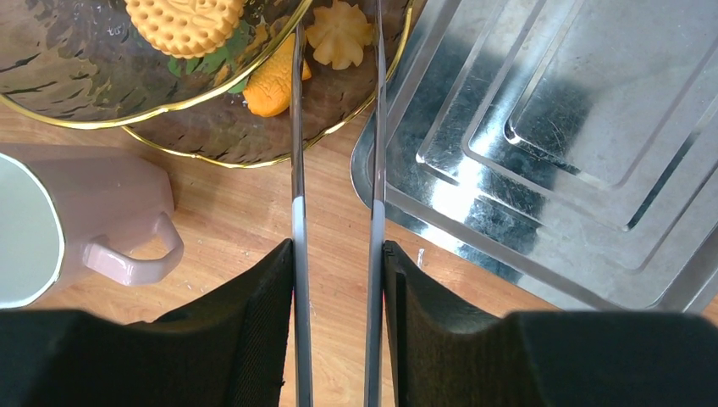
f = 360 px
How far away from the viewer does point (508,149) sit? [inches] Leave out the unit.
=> 9.8
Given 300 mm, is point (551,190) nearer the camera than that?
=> Yes.
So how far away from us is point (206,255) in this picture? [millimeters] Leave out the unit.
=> 289
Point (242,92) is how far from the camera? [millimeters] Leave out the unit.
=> 246
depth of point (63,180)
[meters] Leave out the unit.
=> 0.182
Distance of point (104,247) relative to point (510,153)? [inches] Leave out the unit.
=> 9.9
